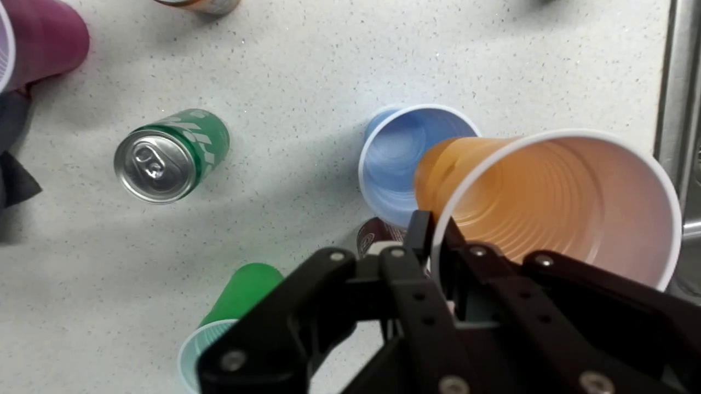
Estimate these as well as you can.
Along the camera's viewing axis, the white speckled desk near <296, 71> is 37.0 cm out.
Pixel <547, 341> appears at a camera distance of 8.0 cm.
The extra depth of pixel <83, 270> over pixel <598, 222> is 23.2 cm.
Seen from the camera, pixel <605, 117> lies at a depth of 40.7 cm.
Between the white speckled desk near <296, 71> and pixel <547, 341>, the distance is 33.7 cm.
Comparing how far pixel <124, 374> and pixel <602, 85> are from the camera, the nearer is pixel <602, 85>.
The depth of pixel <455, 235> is 14.3 cm.
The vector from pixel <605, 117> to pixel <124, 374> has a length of 59.9 cm.
